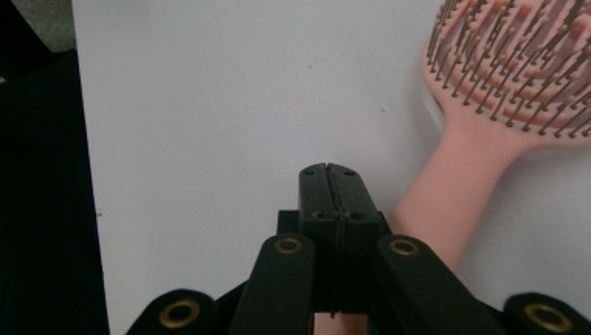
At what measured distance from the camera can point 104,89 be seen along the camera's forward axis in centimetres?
17.3

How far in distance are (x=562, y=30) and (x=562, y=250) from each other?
7.7 centimetres

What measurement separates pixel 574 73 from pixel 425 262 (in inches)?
3.93

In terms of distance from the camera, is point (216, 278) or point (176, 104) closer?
point (216, 278)

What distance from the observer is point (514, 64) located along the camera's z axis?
119 millimetres

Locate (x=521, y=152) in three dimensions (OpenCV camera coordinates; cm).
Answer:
(7.1, -0.5, 10.6)

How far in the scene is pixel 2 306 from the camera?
7.27 inches

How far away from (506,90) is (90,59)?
0.199m

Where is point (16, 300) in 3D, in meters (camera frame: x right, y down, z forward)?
(-0.155, 0.073, 0.184)

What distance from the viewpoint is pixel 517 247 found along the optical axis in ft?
0.368

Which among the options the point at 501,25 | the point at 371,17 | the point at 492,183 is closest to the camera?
the point at 492,183

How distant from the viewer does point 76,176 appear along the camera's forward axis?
21.2 cm

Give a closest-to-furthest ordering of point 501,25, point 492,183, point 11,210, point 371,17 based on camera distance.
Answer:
point 492,183 → point 501,25 → point 371,17 → point 11,210

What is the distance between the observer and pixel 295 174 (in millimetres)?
136

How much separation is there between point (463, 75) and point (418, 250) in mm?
81

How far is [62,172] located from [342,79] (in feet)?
0.616

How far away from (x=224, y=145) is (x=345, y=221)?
0.283 feet

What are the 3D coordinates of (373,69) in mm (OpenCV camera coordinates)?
(34, -43, 147)

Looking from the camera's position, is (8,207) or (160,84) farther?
(8,207)

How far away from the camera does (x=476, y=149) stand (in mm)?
103

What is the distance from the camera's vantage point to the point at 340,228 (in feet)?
0.246

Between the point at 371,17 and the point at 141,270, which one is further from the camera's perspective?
the point at 371,17

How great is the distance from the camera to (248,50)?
16.3cm
